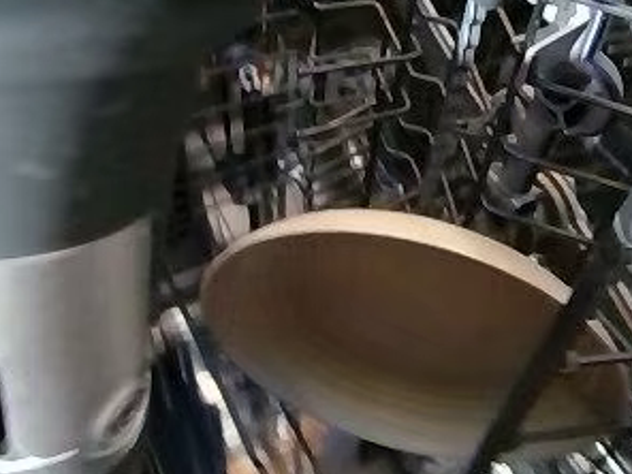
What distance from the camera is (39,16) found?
6.4 centimetres

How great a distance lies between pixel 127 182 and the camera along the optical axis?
83 mm

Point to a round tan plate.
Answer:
(396, 349)

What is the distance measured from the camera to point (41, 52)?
0.07 meters

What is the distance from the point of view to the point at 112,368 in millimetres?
98

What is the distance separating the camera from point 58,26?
6.5 cm

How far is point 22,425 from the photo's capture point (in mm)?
99

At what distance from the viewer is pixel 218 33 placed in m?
0.07

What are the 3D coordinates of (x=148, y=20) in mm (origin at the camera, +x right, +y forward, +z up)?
(-16, 68, 21)

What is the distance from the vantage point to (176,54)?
72mm
